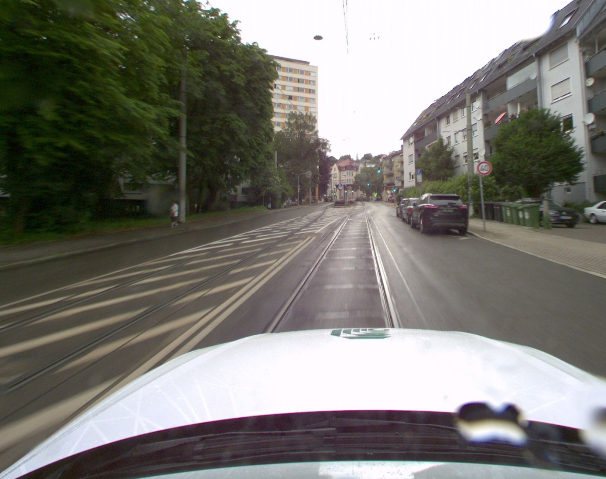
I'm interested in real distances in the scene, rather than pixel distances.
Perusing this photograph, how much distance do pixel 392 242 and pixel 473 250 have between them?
2665 millimetres

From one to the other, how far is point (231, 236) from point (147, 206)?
31.9 meters

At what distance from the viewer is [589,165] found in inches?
870

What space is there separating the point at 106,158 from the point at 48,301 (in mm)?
10061

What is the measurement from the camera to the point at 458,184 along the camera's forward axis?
2275cm

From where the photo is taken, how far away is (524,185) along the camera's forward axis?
2428cm

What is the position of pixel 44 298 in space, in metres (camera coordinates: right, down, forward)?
(-4.23, 0.91, 6.89)

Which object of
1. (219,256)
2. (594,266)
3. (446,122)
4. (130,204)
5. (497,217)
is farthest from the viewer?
(130,204)

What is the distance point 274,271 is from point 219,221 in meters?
19.9

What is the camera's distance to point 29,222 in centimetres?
1601

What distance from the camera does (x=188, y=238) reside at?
16.6m

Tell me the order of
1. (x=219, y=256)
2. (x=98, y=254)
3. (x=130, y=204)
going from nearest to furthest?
1. (x=219, y=256)
2. (x=98, y=254)
3. (x=130, y=204)

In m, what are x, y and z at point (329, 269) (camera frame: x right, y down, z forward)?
(0.62, 0.61, 7.73)

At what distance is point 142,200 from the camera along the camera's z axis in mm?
51199

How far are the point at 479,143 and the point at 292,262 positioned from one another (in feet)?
112

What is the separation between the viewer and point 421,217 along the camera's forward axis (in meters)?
14.5

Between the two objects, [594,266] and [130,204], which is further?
[130,204]

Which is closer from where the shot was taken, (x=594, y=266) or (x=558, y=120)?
(x=594, y=266)

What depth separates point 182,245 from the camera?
1405cm

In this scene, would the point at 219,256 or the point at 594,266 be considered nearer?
the point at 594,266

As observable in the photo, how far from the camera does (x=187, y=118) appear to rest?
28391 millimetres

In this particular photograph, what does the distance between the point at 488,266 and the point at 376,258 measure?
8.63ft

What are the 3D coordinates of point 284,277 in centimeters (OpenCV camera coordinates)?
(-31, 71, 726)
